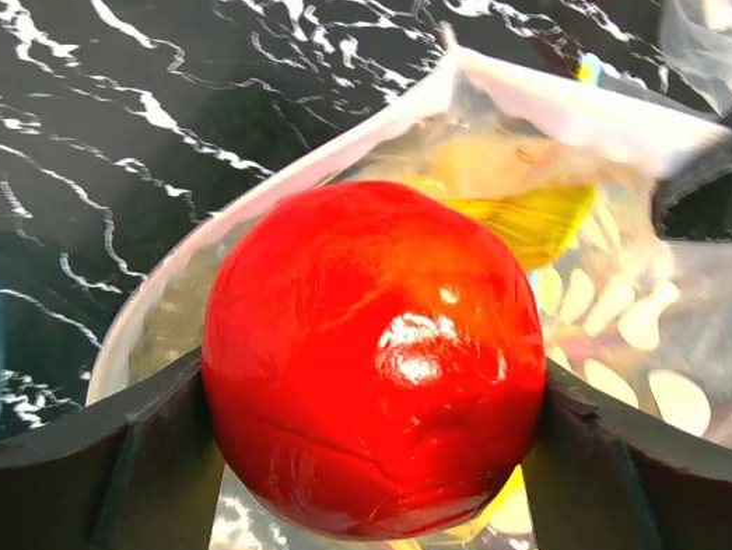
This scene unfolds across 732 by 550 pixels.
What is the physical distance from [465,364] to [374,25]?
0.349 meters

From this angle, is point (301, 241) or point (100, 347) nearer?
point (301, 241)

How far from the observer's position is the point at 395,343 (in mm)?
94

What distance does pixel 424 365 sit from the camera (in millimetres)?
94

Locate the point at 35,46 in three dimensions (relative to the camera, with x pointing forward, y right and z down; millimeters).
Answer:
(351, -209, -144)

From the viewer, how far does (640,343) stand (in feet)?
1.216

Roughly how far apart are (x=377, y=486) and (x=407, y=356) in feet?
0.079

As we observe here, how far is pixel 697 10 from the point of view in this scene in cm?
38.9

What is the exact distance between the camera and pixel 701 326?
1.239 feet

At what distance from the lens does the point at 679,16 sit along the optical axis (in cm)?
40.9

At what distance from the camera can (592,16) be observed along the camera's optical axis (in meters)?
0.416

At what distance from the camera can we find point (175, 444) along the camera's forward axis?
101 millimetres

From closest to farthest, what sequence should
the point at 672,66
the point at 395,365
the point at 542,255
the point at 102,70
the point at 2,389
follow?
the point at 395,365 < the point at 542,255 < the point at 2,389 < the point at 102,70 < the point at 672,66

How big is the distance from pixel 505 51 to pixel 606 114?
1.092 feet

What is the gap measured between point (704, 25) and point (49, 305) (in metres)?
0.462

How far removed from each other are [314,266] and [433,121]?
0.048 metres

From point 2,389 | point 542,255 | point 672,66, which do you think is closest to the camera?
point 542,255

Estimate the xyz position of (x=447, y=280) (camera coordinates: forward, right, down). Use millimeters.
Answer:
(99, 15, 1)

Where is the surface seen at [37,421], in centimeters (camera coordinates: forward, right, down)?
(31.6, -18.9, 8.5)

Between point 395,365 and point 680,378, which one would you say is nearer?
point 395,365

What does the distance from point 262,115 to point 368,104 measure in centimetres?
7.3

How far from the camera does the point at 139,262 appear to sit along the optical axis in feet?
1.110
